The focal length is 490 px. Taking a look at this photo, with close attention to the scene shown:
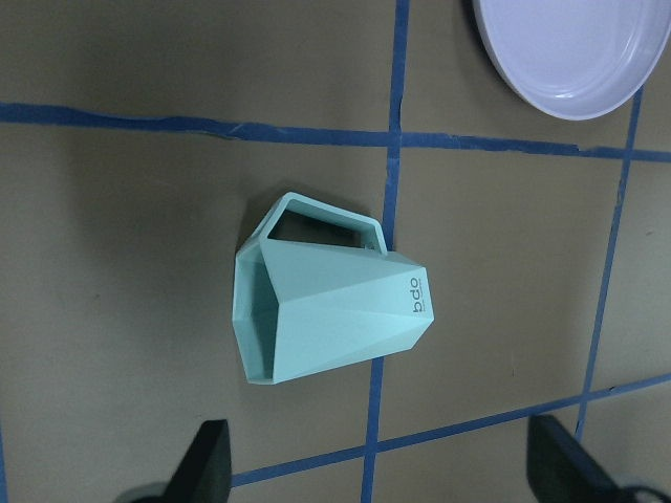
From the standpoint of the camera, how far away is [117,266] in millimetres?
245

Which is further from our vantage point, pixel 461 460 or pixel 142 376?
pixel 461 460

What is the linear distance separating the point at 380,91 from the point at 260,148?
0.08 meters

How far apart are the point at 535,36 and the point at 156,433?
0.34 metres

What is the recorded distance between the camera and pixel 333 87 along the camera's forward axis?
0.888 ft

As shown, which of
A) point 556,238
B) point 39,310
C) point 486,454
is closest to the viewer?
point 39,310

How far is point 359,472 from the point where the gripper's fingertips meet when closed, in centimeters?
21.7

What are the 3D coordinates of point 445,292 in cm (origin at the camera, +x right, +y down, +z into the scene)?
(7.6, 2.8, 34.8)

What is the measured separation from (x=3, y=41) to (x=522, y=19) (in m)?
0.28

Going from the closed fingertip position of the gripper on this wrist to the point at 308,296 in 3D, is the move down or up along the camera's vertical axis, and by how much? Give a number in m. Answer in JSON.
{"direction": "up", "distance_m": 0.038}

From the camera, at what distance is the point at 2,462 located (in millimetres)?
240

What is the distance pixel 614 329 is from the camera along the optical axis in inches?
18.13

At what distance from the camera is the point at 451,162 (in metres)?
0.32

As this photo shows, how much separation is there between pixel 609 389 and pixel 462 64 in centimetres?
36.4

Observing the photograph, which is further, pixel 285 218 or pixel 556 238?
pixel 556 238

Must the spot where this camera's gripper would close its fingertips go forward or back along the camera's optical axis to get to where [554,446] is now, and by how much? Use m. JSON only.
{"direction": "back", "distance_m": 0.033}

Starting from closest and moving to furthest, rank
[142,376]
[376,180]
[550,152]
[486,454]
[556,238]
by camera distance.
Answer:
[142,376] → [376,180] → [550,152] → [556,238] → [486,454]

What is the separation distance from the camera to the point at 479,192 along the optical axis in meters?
0.34

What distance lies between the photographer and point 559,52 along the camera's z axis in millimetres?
332

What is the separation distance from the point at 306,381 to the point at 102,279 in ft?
0.45

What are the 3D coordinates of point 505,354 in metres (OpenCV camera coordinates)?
(0.136, 0.082, 0.396)

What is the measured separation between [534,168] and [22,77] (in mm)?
318

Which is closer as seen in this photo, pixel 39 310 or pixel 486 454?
pixel 39 310

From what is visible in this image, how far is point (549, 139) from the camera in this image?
14.14 inches

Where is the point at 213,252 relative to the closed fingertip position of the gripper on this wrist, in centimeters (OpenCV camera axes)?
(-8.0, -5.8, 10.3)

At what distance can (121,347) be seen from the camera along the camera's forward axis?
0.26 m

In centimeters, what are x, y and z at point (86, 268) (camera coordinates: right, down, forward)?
(-12.4, 0.8, 23.9)
